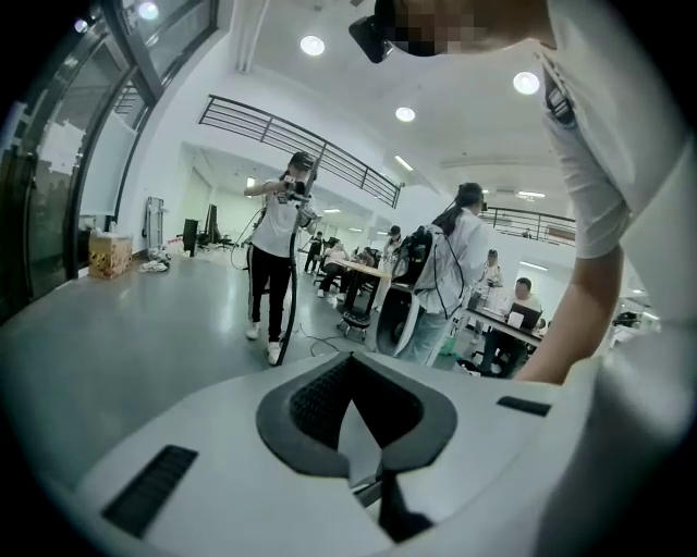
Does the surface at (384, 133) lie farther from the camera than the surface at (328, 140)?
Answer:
Yes
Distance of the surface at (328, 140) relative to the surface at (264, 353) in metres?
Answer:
The distance is about 5.30 m.
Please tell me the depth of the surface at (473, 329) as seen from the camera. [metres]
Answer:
It's about 3.52 m away.
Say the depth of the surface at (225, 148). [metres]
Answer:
2.58 m or so.
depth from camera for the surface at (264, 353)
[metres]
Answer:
1.26 m, roughly.
